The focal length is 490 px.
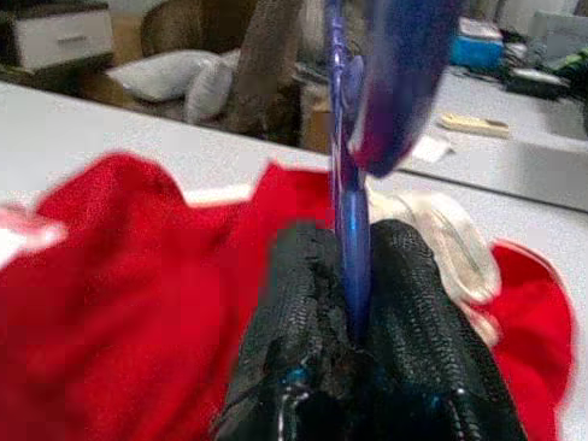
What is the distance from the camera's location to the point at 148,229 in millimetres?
289

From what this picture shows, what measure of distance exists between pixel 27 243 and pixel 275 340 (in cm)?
23.0

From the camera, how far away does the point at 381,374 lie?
62mm

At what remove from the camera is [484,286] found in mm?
273

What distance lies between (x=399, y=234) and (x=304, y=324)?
28mm

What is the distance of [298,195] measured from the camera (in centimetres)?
30.6

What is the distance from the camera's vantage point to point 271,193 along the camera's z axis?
0.292m

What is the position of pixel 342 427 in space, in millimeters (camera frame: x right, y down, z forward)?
(6, 25, 60)

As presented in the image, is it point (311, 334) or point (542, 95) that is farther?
point (542, 95)

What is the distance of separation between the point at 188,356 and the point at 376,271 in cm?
18.0

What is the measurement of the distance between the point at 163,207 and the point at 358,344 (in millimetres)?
252

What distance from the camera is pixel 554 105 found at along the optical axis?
1.029 meters

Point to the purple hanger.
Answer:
[352,246]

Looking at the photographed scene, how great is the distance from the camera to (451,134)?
33.41 inches

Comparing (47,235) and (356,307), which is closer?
(356,307)

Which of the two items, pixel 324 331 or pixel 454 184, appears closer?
pixel 324 331

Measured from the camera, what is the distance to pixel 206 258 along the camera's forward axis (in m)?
0.293

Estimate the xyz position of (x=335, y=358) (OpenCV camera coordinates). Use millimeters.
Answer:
(5, 17, 62)
